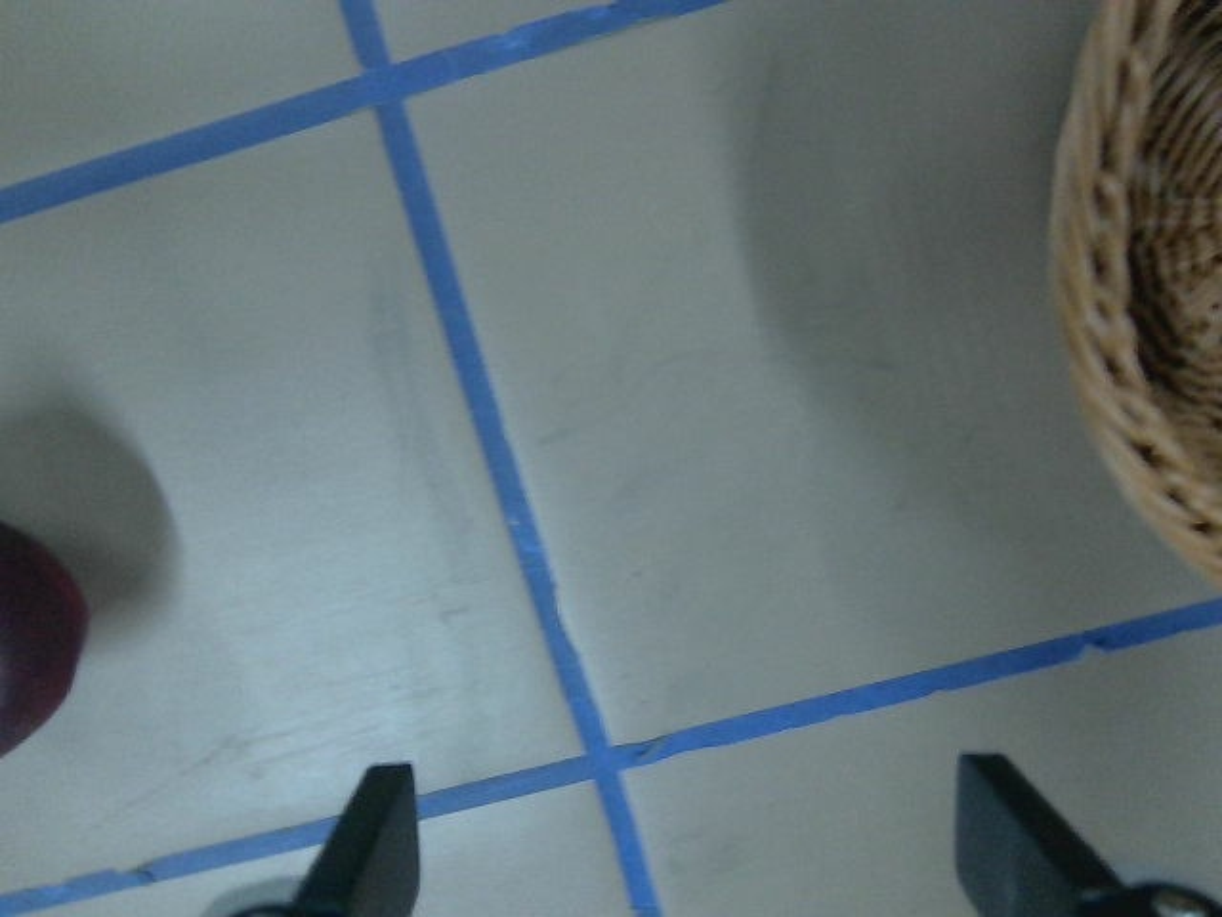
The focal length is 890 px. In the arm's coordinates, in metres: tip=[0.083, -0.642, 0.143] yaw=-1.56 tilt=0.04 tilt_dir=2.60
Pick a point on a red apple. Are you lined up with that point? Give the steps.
Red apple: pixel (44, 616)
Going straight down, the gripper lands at: (660, 566)
Gap right in the image ≈ -0.197 m
Gap up in the image ≈ -0.006 m
Image right, in the arm's axes = (cos(yaw), sin(yaw)) = (cos(-1.56), sin(-1.56)) = (0.011, -1.000)
Image up, in the arm's axes = (-sin(yaw), cos(yaw)) = (1.000, 0.011)
Move = gap right × image right + gap up × image up = -0.197 × (0.011, -1.000) + (-0.006) × (1.000, 0.011) = (-0.008, 0.197) m
Goal = tip + move = (0.083, -0.642) + (-0.008, 0.197) = (0.075, -0.445) m
Distance to move = √((-0.008)² + 0.197²) = 0.197 m
Lined up (within 0.02 m)? 0.197 ≥ 0.02, so no
